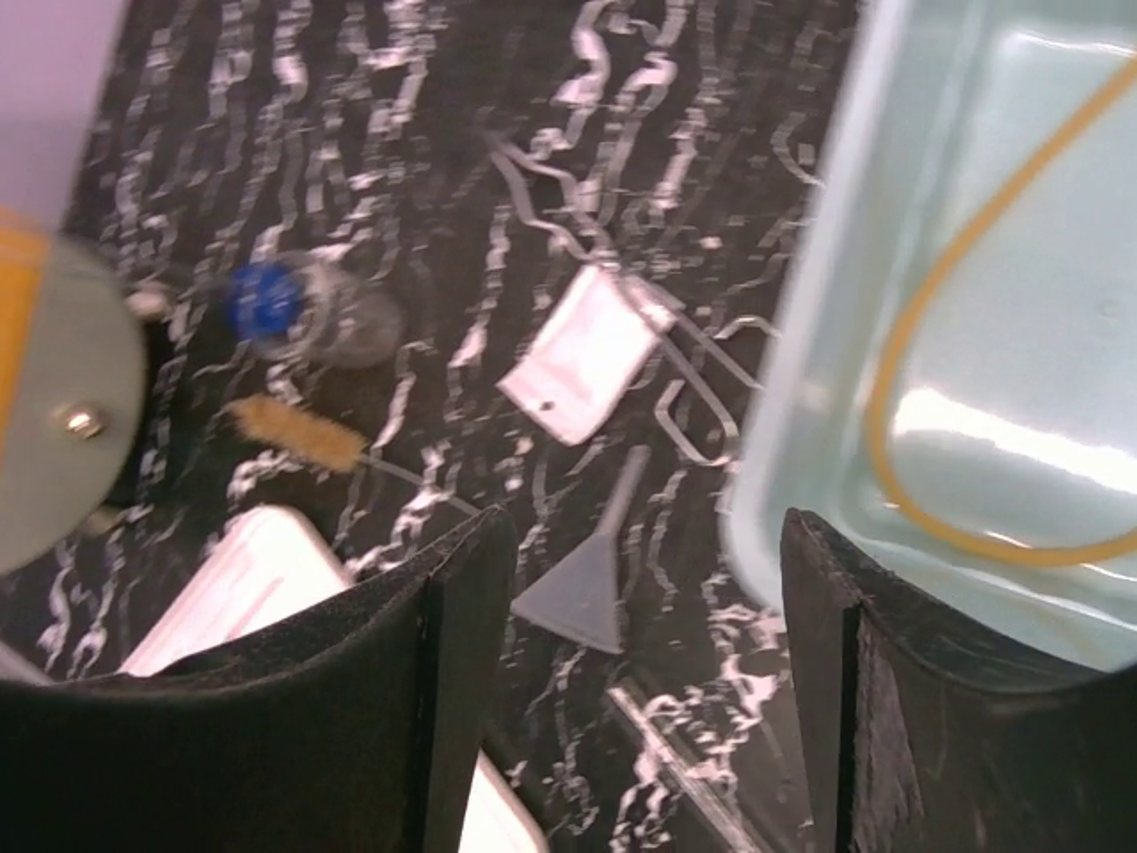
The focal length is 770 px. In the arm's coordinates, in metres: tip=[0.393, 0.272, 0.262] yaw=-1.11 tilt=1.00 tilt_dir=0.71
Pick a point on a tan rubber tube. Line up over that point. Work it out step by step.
Tan rubber tube: at (1040, 558)
Spot straight below the gripper: (841, 504)
Offset right in the image ≈ 0.088 m
Offset up in the image ≈ -0.025 m
Image right, in the arm's axes = (cos(yaw), sin(yaw)) = (cos(-1.11), sin(-1.11)) = (0.445, -0.896)
Image up, in the arm's axes = (-sin(yaw), cos(yaw)) = (0.896, 0.445)
Move = offset right × image right + offset up × image up = 0.088 × (0.445, -0.896) + (-0.025) × (0.896, 0.445) = (0.017, -0.090) m
New position = tip + move = (0.393, 0.272) + (0.017, -0.090) = (0.410, 0.182) m
Length of the move = √(0.017² + (-0.090)²) = 0.092 m
Lined up before moving (within 0.02 m)? 0.092 ≥ 0.02, so no
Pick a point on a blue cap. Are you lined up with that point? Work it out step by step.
Blue cap: at (265, 288)
Spot straight below the gripper: (841, 504)
Offset right in the image ≈ -0.364 m
Offset up in the image ≈ 0.140 m
Image right, in the arm's axes = (cos(yaw), sin(yaw)) = (cos(-1.11), sin(-1.11)) = (0.445, -0.896)
Image up, in the arm's axes = (-sin(yaw), cos(yaw)) = (0.896, 0.445)
Move = offset right × image right + offset up × image up = -0.364 × (0.445, -0.896) + 0.140 × (0.896, 0.445) = (-0.037, 0.388) m
New position = tip + move = (0.393, 0.272) + (-0.037, 0.388) = (0.356, 0.660) m
Length of the move = √((-0.037)² + 0.388²) = 0.390 m
Lined up (within 0.02 m)? 0.390 ≥ 0.02, so no
